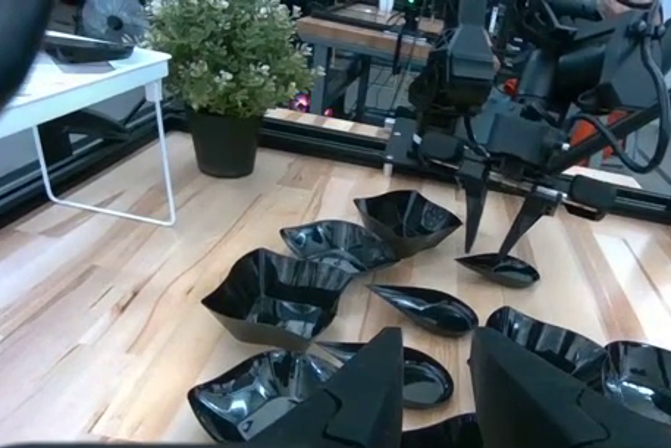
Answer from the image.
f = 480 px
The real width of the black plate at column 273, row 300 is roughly 9 cm.
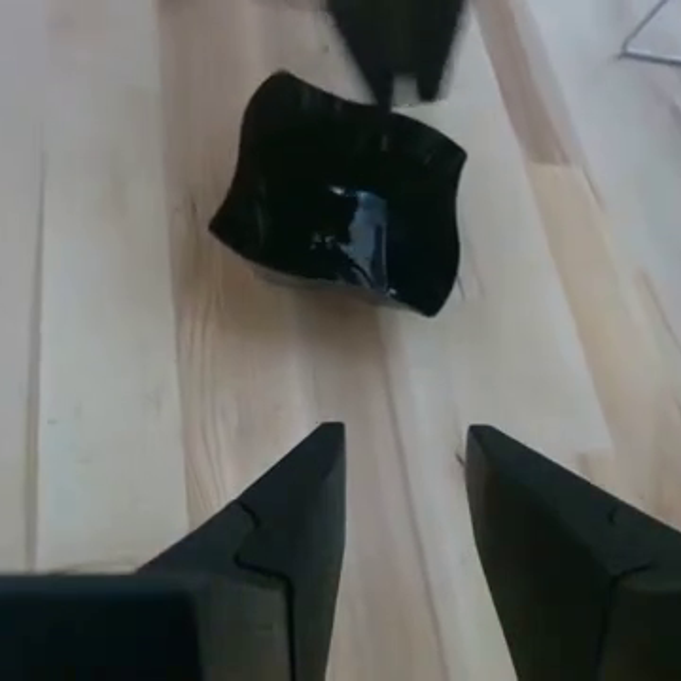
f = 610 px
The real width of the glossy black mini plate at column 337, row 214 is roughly 8 cm.
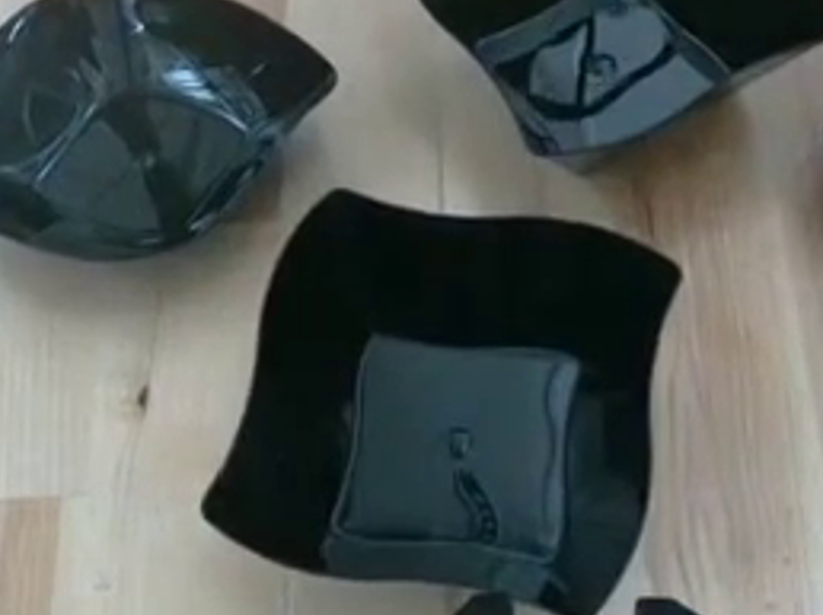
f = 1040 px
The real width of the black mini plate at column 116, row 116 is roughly 8 cm.
